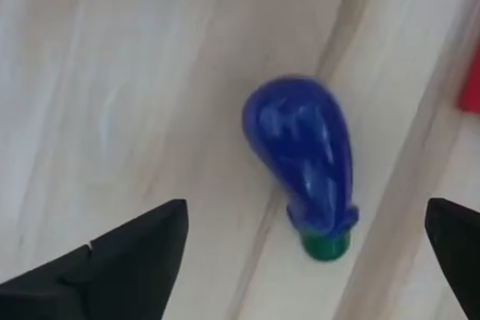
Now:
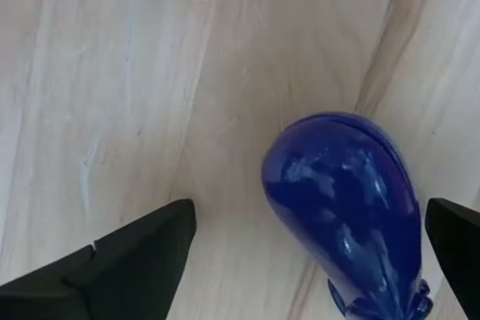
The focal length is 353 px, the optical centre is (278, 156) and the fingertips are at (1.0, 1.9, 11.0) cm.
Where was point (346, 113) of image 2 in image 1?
[303, 76]
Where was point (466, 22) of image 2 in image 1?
[395, 18]
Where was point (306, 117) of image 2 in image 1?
[274, 79]
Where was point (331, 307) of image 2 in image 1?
[288, 234]
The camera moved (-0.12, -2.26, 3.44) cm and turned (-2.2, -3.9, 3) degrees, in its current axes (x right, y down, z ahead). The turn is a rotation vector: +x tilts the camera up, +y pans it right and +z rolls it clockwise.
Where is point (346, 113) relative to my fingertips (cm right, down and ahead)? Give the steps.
Match in image 1: (303, 76)
Lens distortion: small
With the camera's turn undone = (303, 76) rotated by (2.2, 3.9, -3) degrees = (323, 59)
Parallax in y = 59 − 113 = -54 px
Pixels from centre = 59 − 156 = -97 px
Depth = (focal length × move down − pixels from centre × move ahead) / parallax = (353 × (-2.26) − (-97) × 3.44) / (-54) = (-797.78 − (-333.68)) / (-54) = -464.1 / (-54) = 8.6 cm
Right of the camera = (x − centre x) × depth / focal length = (346 − 278) × 8.6 / 353 = 1.7 cm
Down from the camera = (y − centre y) × depth / focal length = (113 − 156) × 8.6 / 353 = -1.0 cm
From the fingertips = (right, down, depth) − fingertips = (1.7, -1.0, 8.6) − (1.0, 1.9, 11.0) = (0.7, -2.9, -2.4) cm
If I closed now, would that point be between the fingertips? no
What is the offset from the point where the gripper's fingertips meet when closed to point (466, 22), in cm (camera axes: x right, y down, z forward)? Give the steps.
Match in image 1: (395, 18)
Lens distortion: small
With the camera's turn undone = (395, 18) rotated by (2.2, 3.9, -3) degrees = (416, -8)
Parallax in x = 416 − 466 = -50 px
Pixels from centre = 416 − 278 = 138 px
Depth = (focal length × move right − pixels from centre × move ahead) / parallax = (353 × (-0.12) − 138 × 3.44) / (-50) = (-42.36 − 474.72) / (-50) = -517.08 / (-50) = 10.3 cm
Right of the camera = (x − centre x) × depth / focal length = (466 − 278) × 10.3 / 353 = 5.5 cm
Down from the camera = (y − centre y) × depth / focal length = (22 − 156) × 10.3 / 353 = -3.9 cm
From the fingertips = (right, down, depth) − fingertips = (5.5, -3.9, 10.3) − (1.0, 1.9, 11.0) = (4.5, -5.8, -0.7) cm
If I closed now, would that point be between the fingertips? no
